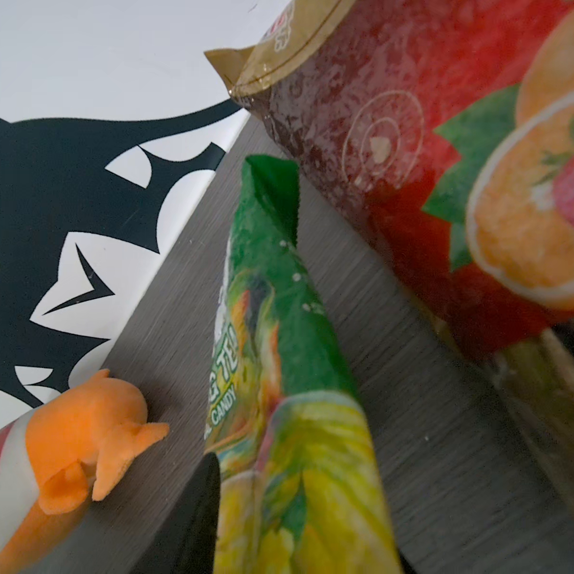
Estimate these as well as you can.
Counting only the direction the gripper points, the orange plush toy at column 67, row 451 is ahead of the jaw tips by 0.096 metres.
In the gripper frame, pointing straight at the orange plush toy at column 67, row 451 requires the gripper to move down.
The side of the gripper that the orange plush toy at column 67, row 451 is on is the left.
